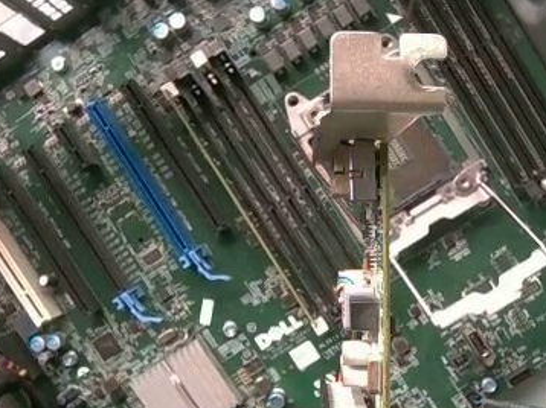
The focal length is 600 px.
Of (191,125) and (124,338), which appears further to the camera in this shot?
(124,338)

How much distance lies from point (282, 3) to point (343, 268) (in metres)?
0.14

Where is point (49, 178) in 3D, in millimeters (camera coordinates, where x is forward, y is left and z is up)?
(323, 115, 12)

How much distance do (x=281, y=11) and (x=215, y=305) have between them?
0.15 meters

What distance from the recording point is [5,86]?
1.088 feet

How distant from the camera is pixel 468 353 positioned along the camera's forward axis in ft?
1.00

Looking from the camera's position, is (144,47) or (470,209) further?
(144,47)

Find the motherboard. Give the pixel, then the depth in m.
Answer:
[246, 329], 0.317 m

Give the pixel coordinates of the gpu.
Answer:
(375, 238)

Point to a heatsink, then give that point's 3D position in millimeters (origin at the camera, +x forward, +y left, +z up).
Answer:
(188, 390), at (307, 44, -97)

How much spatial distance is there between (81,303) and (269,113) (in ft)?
0.46

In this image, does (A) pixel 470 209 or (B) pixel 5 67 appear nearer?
(A) pixel 470 209

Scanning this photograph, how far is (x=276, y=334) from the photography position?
0.32m

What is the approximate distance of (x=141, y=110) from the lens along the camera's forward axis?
1.040 ft

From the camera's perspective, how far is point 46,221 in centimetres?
32.7

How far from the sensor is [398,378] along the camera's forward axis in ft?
1.02

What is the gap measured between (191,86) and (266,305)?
0.12m

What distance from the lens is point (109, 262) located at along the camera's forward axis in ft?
1.05

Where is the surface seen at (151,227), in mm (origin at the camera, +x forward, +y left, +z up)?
(323, 63, -13)

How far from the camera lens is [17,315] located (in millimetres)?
327
